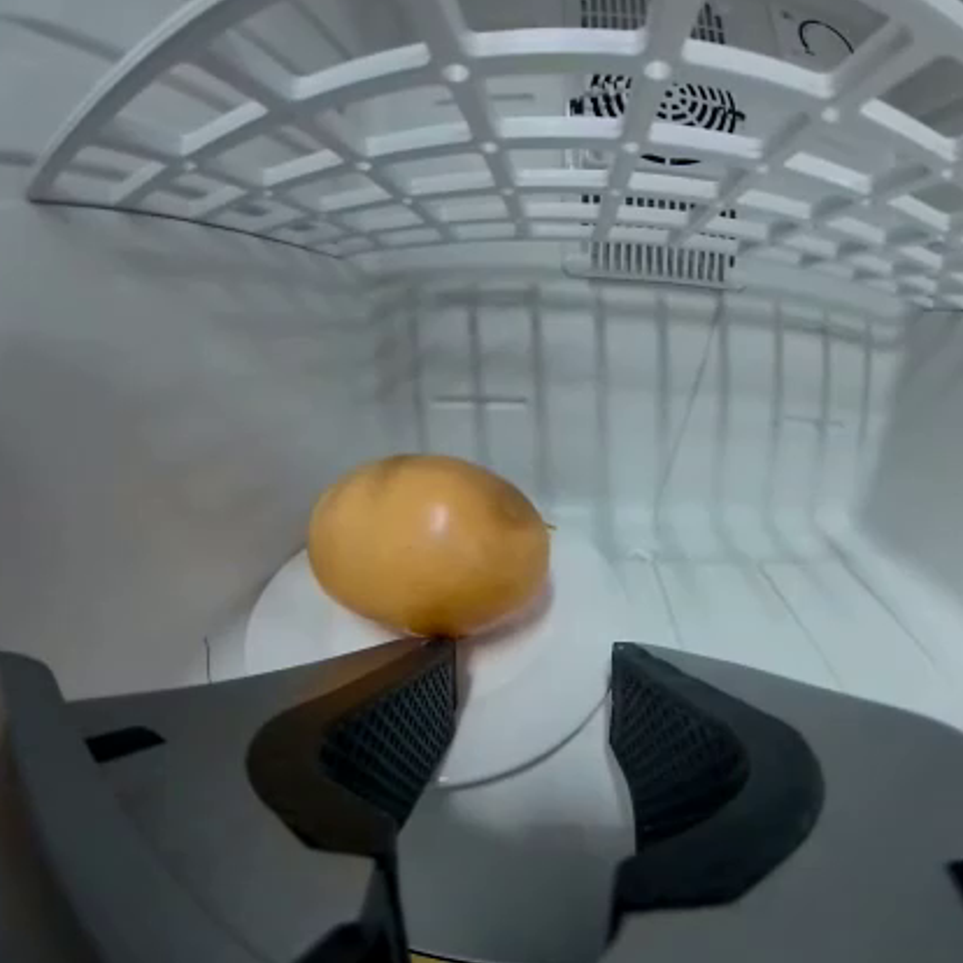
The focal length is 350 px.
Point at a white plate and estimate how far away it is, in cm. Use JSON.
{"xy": [305, 619], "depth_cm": 12.1}
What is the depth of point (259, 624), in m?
0.114
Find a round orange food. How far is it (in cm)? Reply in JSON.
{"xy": [429, 547], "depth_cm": 7.9}
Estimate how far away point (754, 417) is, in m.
0.192
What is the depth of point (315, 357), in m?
0.158
